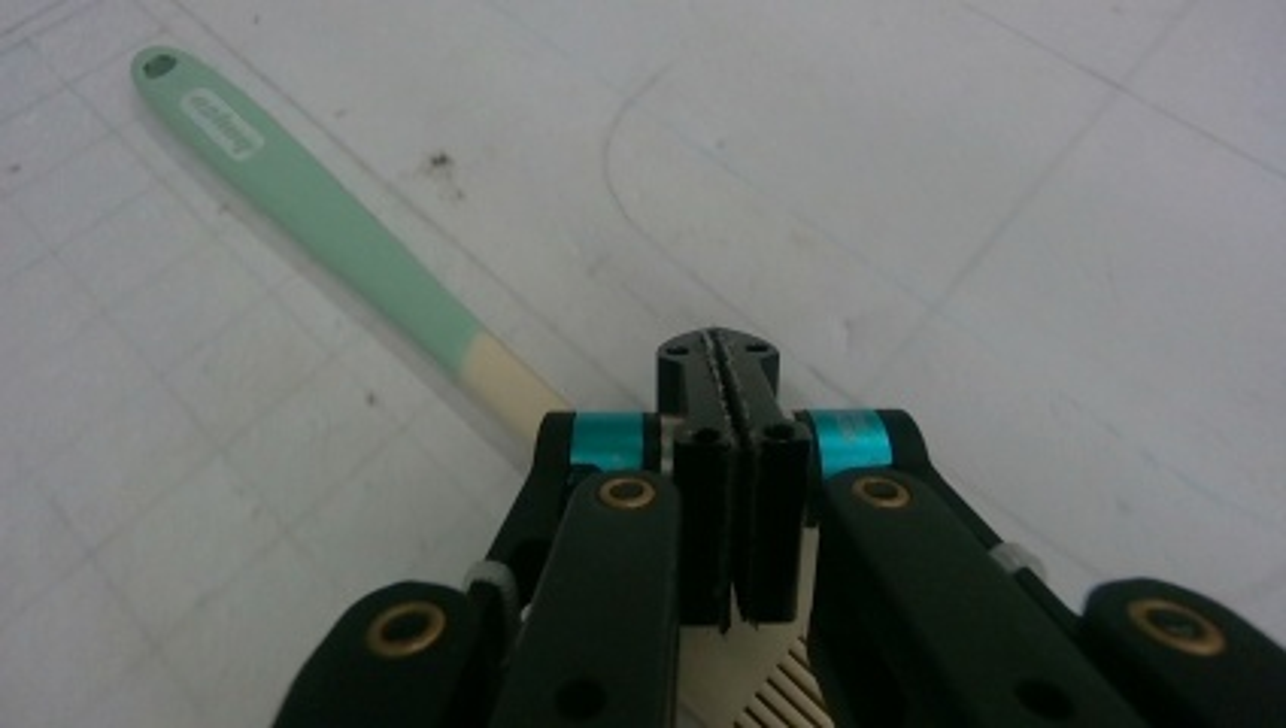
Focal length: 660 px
> How broad is the green strip at pixel (201, 107) (m)? Number only.
0.013
> Depth of the green strip at pixel (201, 107) from the viewer (m)? Number only.
0.139
